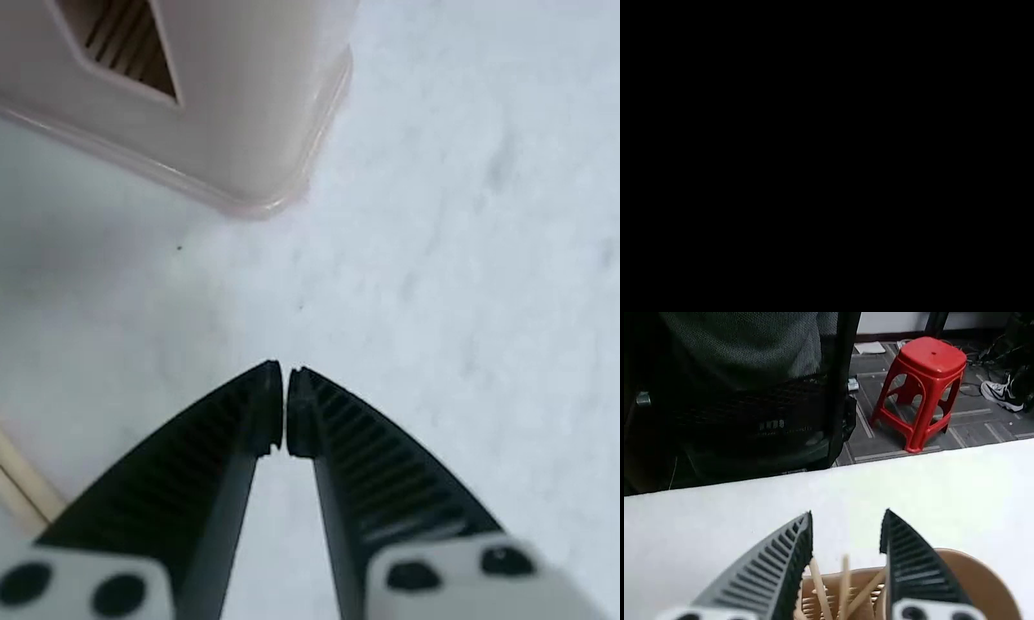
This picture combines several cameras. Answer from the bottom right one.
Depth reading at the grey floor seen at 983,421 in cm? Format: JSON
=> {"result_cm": 172.3}
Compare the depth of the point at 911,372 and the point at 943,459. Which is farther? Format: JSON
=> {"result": "point at 911,372"}
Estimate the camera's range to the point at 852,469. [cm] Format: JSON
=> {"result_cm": 41.3}
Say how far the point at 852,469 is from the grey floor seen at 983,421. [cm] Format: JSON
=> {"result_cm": 161.0}
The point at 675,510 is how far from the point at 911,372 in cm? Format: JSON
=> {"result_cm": 118.9}
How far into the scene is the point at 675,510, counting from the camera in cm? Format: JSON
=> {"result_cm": 35.1}
